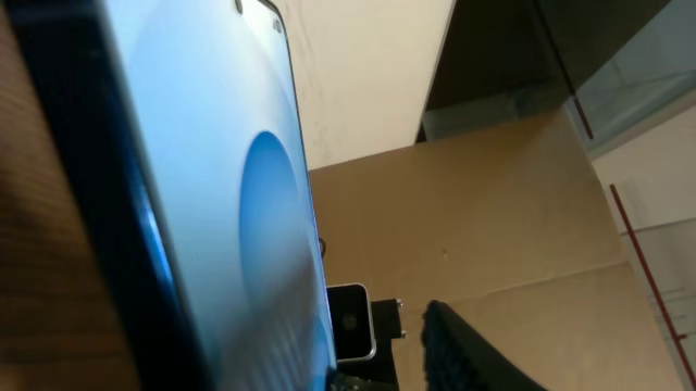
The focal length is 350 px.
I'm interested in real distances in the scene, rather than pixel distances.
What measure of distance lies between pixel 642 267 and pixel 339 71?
308.3 cm

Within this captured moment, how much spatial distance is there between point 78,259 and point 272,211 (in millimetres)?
205

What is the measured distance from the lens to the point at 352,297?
0.213 meters

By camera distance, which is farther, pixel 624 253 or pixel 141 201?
pixel 624 253

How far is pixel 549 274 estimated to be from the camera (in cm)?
82.3

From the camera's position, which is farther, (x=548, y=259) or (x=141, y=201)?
(x=548, y=259)

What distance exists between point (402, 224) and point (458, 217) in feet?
0.449

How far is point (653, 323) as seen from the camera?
2.546 ft

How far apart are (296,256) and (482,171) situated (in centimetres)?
86.7

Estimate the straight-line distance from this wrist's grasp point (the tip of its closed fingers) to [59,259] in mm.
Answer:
199

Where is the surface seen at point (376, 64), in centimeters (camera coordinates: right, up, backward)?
(4.3, 21.2, -57.0)

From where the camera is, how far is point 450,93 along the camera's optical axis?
2.953 ft

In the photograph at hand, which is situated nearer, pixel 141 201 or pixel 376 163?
pixel 141 201

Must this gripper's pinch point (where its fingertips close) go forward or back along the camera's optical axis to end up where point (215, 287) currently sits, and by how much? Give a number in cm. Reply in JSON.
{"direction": "back", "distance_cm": 4.3}

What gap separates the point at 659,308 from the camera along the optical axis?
2545mm

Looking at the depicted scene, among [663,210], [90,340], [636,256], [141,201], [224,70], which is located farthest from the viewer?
[636,256]

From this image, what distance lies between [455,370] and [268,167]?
2.21 inches

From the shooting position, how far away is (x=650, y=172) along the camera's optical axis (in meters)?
2.286

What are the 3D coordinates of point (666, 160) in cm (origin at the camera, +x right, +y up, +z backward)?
(178.4, 20.0, -197.4)

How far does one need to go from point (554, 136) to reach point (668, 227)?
8.438 ft

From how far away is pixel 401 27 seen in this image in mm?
503

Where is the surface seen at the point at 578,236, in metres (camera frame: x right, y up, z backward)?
(0.540, -0.097, -0.832)

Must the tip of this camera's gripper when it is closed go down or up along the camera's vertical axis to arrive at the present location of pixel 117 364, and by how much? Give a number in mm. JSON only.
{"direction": "down", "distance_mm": 77}

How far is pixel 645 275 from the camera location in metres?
2.594

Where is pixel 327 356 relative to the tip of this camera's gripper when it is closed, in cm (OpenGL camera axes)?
(-0.7, -2.2, -2.7)

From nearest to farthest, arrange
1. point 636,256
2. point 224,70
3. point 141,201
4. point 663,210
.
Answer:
point 141,201 < point 224,70 < point 663,210 < point 636,256

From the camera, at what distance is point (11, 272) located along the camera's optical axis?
0.571ft
